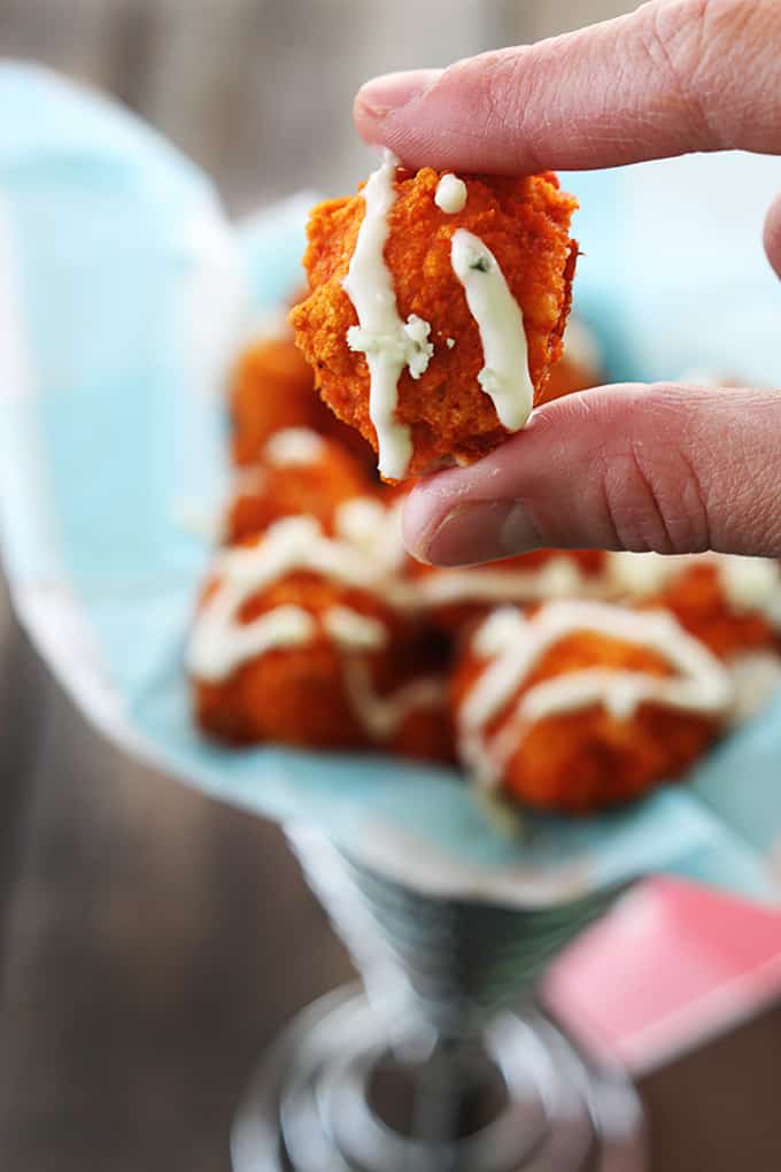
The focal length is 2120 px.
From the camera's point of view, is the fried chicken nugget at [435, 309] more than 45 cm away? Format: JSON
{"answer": false}
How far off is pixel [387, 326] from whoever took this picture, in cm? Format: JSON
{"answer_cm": 24.2}
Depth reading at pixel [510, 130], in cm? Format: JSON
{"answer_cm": 23.5}
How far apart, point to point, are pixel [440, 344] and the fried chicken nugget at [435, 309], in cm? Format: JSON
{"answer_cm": 0.5}
